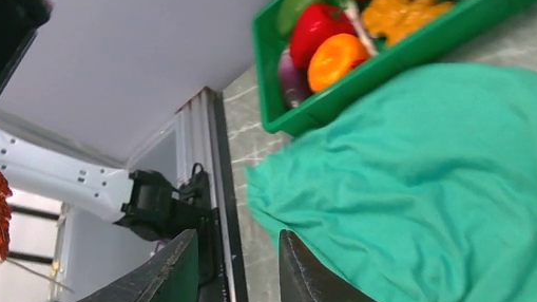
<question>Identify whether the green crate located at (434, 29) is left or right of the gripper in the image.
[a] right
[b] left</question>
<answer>[a] right</answer>
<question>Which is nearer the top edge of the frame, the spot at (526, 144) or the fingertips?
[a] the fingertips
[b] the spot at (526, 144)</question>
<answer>[b] the spot at (526, 144)</answer>
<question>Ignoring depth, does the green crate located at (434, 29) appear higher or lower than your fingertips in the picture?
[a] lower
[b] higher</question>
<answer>[b] higher</answer>
